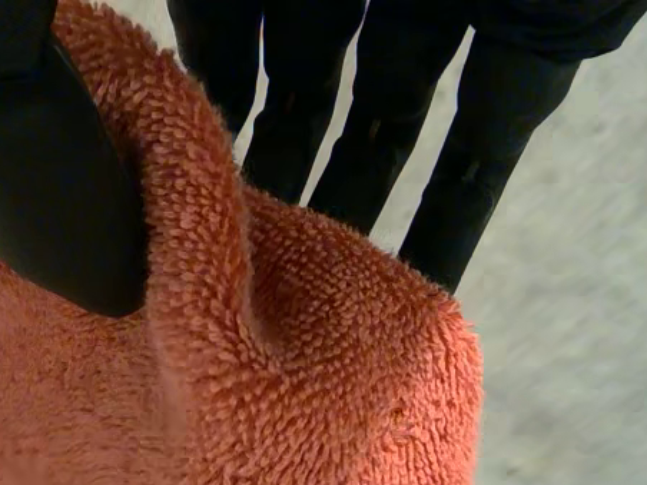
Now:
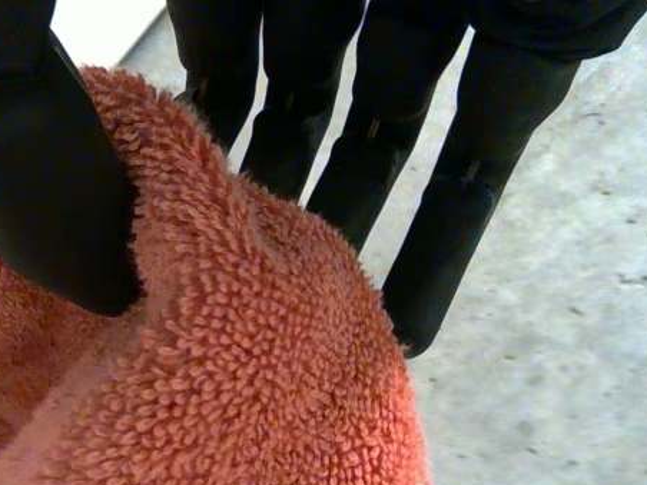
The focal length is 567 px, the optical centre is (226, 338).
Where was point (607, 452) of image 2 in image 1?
[637, 109]
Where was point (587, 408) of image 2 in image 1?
[620, 67]
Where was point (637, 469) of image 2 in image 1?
out of view
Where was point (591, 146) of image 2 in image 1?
out of view
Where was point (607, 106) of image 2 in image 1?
out of view
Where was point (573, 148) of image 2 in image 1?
out of view
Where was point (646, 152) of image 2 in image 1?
out of view
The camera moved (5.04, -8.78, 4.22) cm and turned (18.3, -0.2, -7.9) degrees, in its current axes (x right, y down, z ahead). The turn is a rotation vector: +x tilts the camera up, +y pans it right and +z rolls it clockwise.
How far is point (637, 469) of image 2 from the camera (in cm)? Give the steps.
Match in image 1: out of view, so can't triangulate
Estimated depth ≈ 47.8 cm
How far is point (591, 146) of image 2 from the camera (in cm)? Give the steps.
Match in image 1: out of view, so can't triangulate
Estimated depth ≈ 55.6 cm
